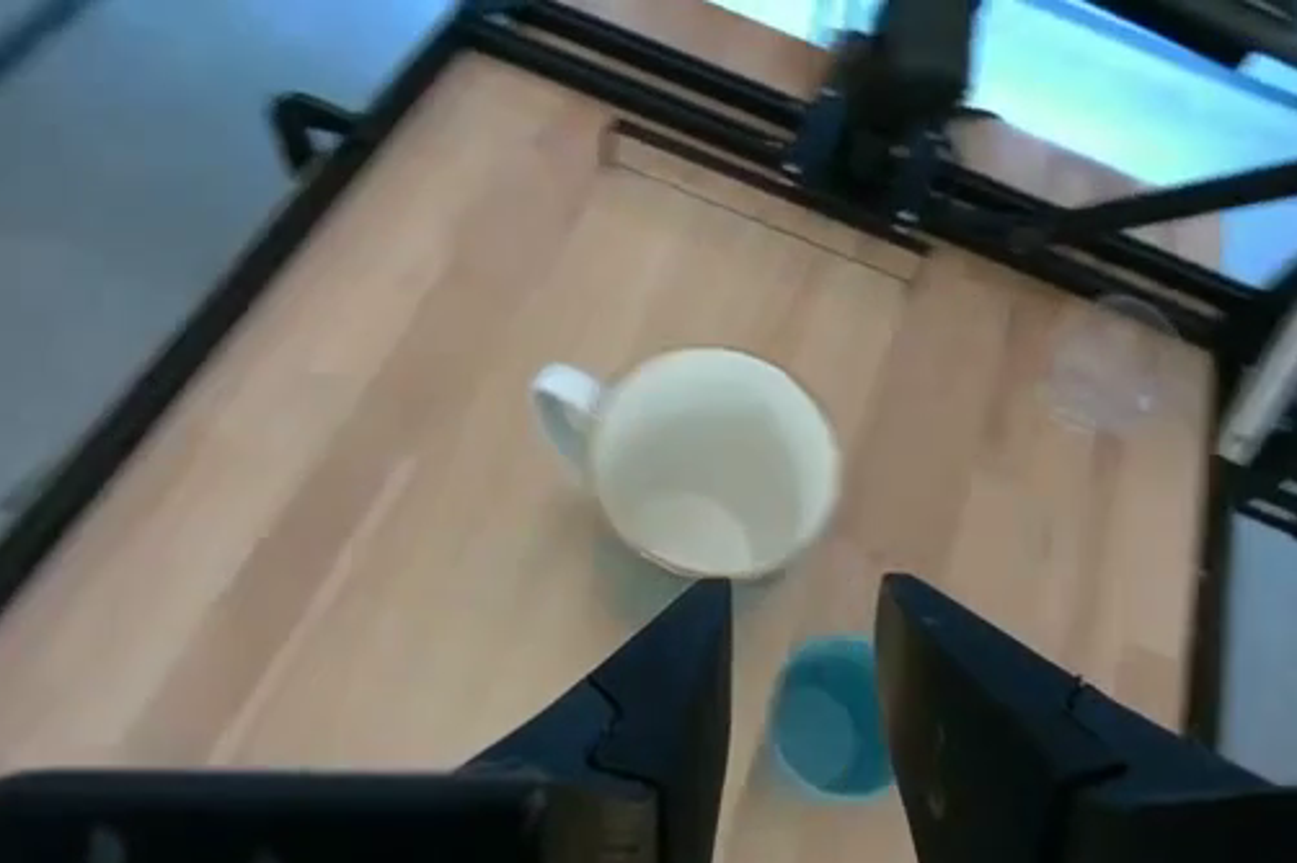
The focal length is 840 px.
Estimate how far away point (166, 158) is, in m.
1.584
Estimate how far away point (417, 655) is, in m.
0.366
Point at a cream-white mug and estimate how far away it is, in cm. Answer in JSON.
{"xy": [698, 443], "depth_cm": 30.7}
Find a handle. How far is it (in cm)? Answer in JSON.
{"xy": [564, 391], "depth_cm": 33.8}
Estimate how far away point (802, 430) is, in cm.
31.5
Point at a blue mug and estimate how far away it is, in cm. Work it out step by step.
Position in the image: (830, 748)
Opposite edges: (812, 639), (838, 800)
Span in the image = √((838 − 812)² + (800 − 639)²) = 163 px
True span ≈ 8.4 cm
Depth = focal length × true span ÷ span in the image = 840 × 8.4 ÷ 163 = 43.3 cm
